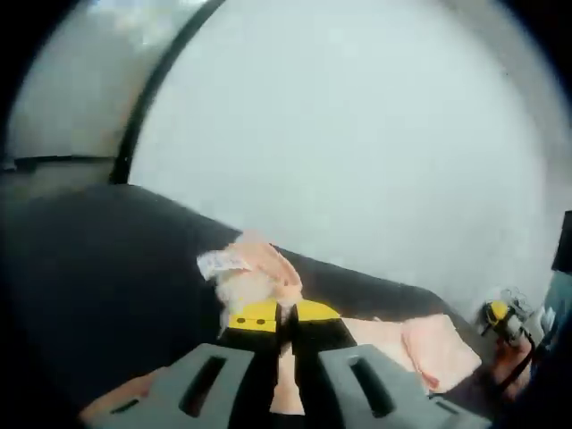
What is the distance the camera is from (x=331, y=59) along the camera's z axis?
16.47 inches

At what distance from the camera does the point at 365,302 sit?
0.352 meters

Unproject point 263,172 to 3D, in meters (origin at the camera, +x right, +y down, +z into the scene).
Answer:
(-0.074, -0.117, 0.496)

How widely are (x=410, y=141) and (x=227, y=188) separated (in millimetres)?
568

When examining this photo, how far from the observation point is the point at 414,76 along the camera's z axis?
0.411 m

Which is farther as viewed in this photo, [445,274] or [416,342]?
[445,274]

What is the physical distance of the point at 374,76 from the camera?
42.5 cm

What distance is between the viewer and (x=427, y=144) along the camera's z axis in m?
0.464

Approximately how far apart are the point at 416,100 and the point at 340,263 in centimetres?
59.8

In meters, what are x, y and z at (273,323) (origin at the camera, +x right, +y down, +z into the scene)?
(-0.008, 0.051, 0.080)

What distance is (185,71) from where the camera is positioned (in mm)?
419

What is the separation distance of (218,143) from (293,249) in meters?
0.373

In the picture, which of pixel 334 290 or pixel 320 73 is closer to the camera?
pixel 334 290

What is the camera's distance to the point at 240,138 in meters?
0.476

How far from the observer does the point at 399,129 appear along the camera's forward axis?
460 millimetres

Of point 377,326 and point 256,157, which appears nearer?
point 377,326

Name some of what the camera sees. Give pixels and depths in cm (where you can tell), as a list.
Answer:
- plain white wall (358,134): 46.9 cm
- black table (107,277)
- pink towel (420,344): 20.3 cm

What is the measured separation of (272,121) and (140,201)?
426 millimetres
